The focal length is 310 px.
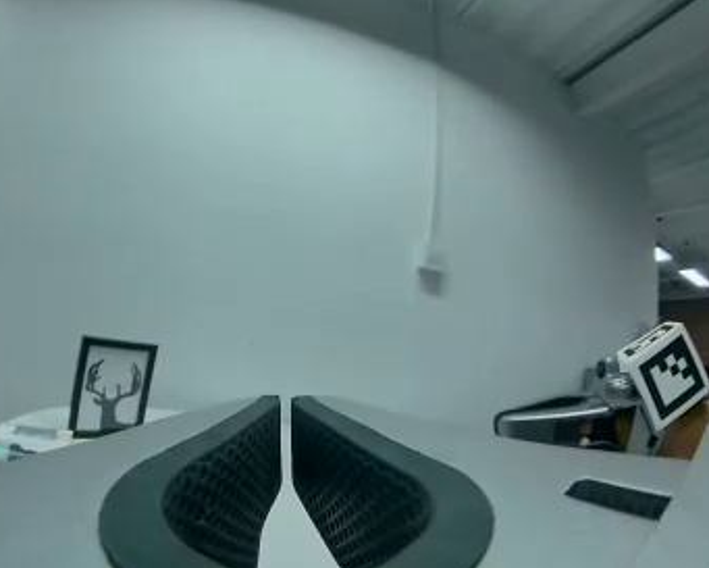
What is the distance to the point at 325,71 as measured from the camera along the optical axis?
0.998 meters

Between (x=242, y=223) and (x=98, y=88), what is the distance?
70.0cm

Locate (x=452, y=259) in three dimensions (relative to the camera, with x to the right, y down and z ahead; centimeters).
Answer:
(35.2, -8.5, 114.5)

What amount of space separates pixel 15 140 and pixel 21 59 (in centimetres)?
37.5

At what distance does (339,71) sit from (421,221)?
63.2 centimetres

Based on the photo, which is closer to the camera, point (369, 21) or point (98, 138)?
point (98, 138)

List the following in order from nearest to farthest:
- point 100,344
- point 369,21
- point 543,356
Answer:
point 100,344 < point 369,21 < point 543,356

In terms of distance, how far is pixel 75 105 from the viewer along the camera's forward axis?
0.657 metres

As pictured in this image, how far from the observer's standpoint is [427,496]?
0.203 feet

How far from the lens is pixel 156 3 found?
2.483ft

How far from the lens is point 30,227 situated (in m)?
0.608

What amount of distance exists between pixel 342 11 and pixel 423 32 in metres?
0.398

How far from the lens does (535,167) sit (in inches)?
54.52

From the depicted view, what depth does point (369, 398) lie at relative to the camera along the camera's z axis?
997 millimetres

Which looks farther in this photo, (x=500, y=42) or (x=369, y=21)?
(x=500, y=42)

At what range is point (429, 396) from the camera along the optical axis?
1084mm

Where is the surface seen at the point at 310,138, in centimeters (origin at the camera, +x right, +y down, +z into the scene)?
(-13.0, -47.9, 96.1)

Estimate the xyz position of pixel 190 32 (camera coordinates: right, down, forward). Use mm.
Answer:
(-551, -911, 809)

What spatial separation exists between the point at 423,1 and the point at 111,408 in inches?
78.47

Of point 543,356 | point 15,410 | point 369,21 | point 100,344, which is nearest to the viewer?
point 100,344

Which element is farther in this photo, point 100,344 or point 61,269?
point 61,269

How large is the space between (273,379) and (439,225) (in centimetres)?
76.5

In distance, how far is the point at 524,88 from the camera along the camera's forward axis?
1.438m
